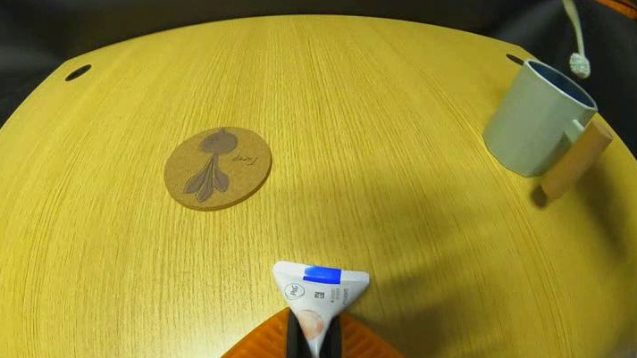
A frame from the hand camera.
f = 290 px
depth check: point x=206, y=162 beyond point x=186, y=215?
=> yes
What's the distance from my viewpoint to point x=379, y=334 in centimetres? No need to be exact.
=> 14 cm
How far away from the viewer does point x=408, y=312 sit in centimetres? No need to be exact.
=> 15 cm
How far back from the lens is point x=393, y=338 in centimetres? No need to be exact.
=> 14 cm
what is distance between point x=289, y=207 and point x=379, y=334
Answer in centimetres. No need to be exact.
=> 11 cm
